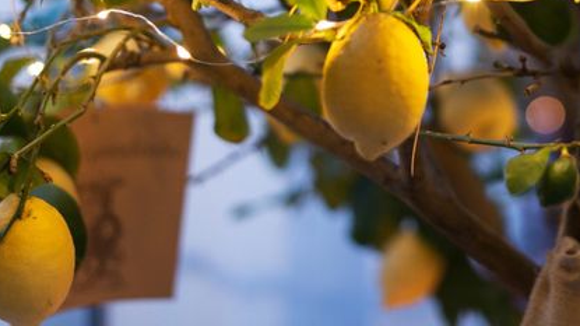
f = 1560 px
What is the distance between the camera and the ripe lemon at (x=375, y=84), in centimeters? around 86.3cm
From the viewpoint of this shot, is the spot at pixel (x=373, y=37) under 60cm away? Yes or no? no
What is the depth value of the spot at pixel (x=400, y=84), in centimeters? around 87.0cm
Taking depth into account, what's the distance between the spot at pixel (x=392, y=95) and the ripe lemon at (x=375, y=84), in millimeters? around 12mm
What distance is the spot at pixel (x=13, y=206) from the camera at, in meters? around 0.987m
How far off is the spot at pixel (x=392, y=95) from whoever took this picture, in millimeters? around 867mm
